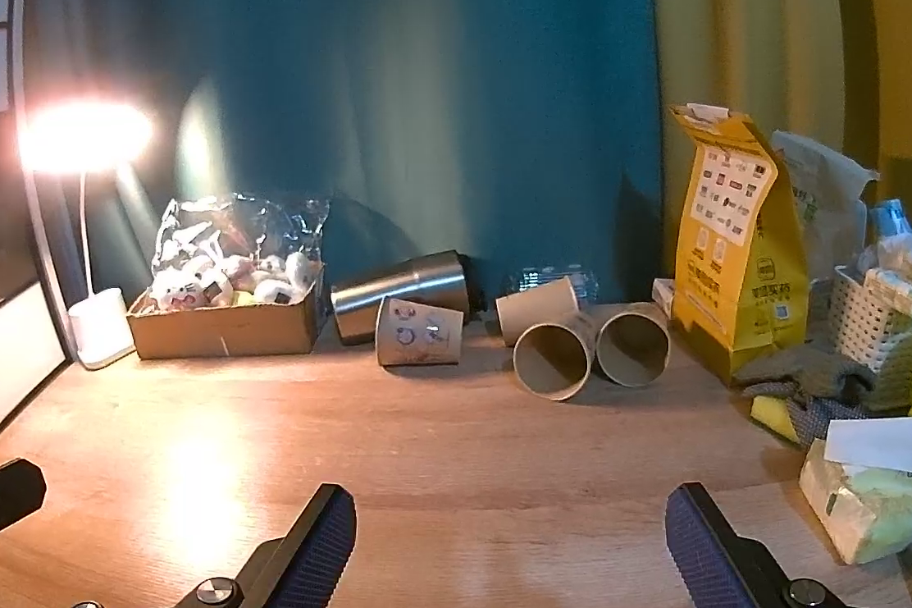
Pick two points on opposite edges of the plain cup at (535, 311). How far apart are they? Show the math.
Actual size ≈ 8.5 cm
Opposite edges: (499, 324), (577, 298)
Apparent size = √((577 − 499)² + (324 − 298)²) = 82 px
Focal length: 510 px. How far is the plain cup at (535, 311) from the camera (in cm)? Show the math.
Depth = focal length × actual size / apparent size = 510 × 8.5 / 82 = 52.9 cm
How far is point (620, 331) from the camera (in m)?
0.483
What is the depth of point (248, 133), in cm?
52.2
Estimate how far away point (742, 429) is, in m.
0.403
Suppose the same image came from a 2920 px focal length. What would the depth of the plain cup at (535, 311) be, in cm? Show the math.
Depth = focal length × actual size / apparent size = 2920 × 8.5 / 82 = 302.7 cm
